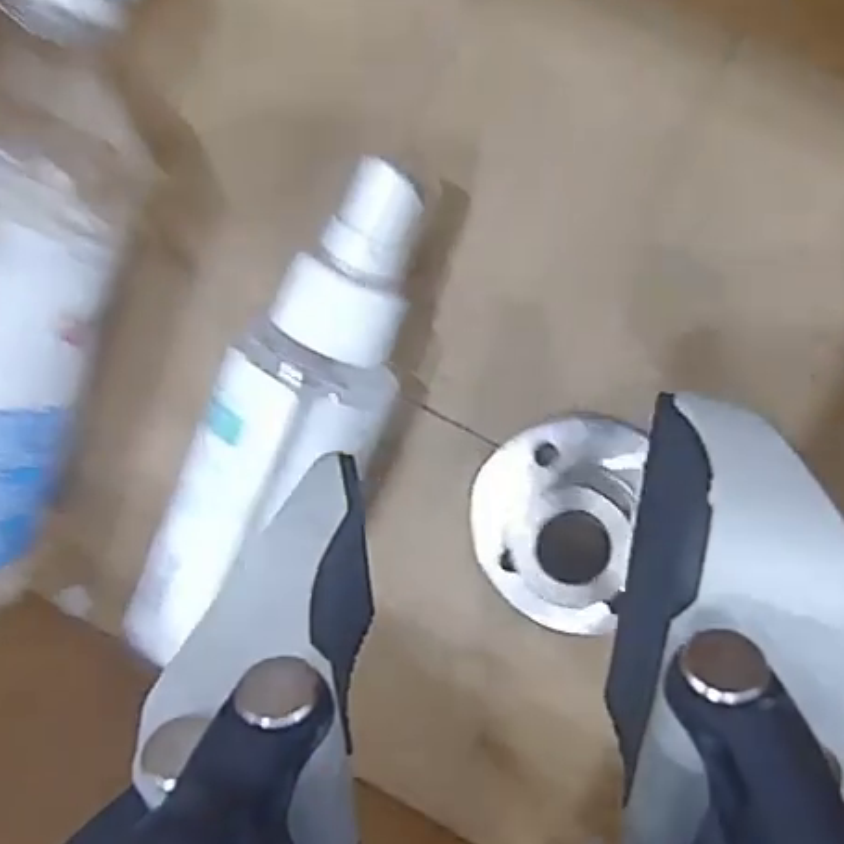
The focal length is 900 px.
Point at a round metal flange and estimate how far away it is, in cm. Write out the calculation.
Position in the image: (555, 499)
Opposite edges: (533, 619), (568, 417)
Size in the image = sqrt((568 - 533)**2 + (619 - 417)**2) = 205 px
Real size ~ 5.1 cm
Depth = focal length * real size / size in the image = 900 * 5.1 / 205 = 22.4 cm
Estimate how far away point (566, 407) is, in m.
0.225
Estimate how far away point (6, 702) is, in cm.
23.2
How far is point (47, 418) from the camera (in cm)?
22.0
